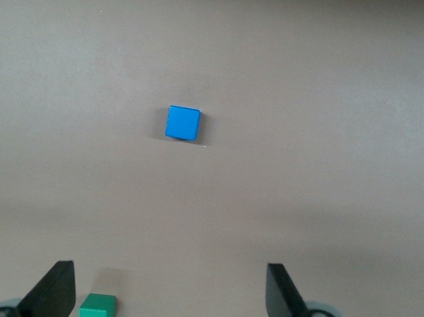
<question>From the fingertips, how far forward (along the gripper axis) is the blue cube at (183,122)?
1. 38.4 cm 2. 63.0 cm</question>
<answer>1.</answer>
